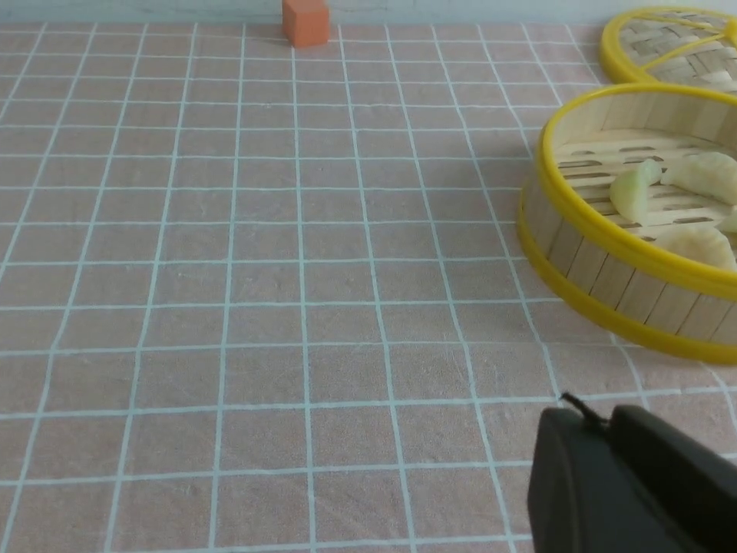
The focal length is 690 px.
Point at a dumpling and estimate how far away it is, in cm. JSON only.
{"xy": [705, 173], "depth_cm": 47.8}
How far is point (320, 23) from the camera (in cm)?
66.7
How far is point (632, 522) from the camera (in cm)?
8.5
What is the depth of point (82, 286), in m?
0.443
